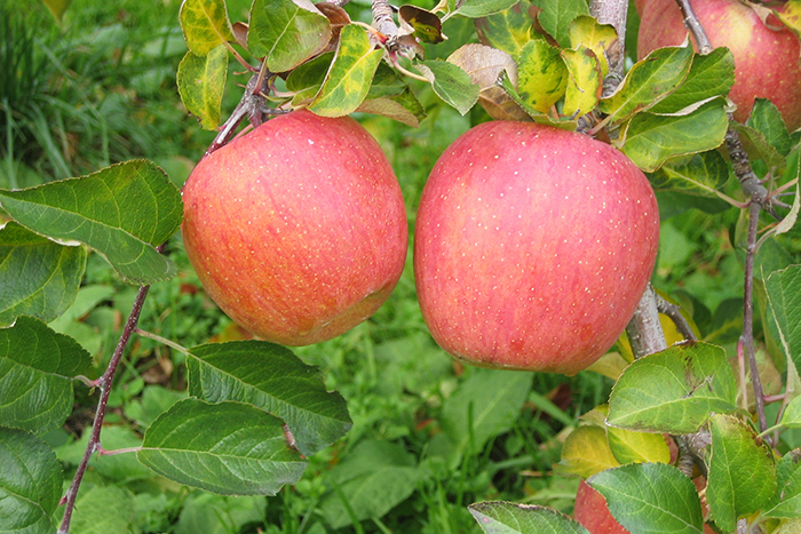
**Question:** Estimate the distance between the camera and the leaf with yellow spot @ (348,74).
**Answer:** 14.9 inches

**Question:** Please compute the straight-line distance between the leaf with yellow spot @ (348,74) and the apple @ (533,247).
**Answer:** 3.3 inches

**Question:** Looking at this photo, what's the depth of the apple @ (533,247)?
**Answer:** 15.2 inches

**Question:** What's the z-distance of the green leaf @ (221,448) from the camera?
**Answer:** 15.6 inches

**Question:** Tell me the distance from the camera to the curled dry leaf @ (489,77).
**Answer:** 15.9 inches

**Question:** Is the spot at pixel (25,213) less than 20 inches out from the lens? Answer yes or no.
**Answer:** yes

